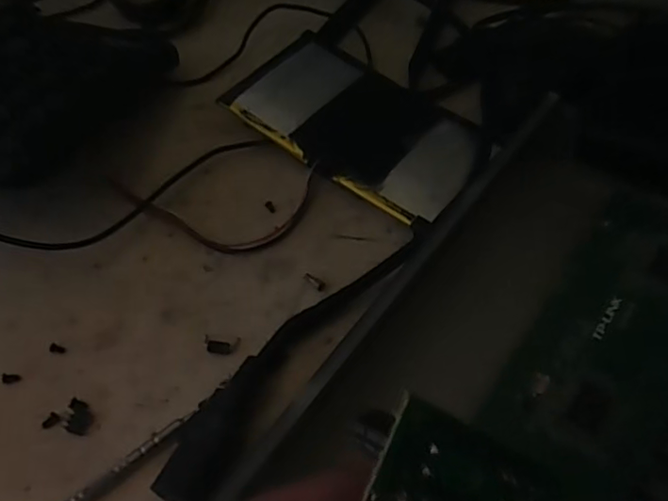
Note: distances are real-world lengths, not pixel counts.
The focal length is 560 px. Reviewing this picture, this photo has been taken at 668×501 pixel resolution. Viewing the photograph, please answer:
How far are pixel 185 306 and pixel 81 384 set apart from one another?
5.4 cm

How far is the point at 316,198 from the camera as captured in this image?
0.980ft

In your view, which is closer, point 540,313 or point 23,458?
point 23,458

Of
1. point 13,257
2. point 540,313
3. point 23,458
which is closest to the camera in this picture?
point 23,458

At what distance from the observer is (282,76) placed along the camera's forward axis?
328 mm

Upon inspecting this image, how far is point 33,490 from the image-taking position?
0.217 metres

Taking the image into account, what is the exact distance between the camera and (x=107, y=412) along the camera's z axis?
0.234 metres

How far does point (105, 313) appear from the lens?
0.261m

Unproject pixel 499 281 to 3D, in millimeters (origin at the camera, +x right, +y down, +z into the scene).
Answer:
(78, 14, 263)

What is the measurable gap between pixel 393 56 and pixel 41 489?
29.7cm

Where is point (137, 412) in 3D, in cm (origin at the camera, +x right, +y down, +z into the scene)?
(-8.2, 6.8, 23.4)

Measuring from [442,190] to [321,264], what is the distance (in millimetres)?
72

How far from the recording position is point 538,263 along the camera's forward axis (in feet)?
0.876

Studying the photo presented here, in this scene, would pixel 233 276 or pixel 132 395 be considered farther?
pixel 233 276

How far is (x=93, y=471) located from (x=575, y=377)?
199 millimetres

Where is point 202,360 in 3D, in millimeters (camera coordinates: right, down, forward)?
(-58, 48, 246)

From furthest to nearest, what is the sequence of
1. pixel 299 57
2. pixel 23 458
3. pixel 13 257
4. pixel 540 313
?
pixel 299 57, pixel 13 257, pixel 540 313, pixel 23 458

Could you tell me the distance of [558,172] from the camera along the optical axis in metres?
0.301

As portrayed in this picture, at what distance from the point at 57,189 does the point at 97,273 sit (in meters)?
0.044

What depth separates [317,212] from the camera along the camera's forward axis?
0.966 feet

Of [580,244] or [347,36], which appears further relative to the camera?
[347,36]

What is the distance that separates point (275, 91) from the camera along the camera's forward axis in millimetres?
322
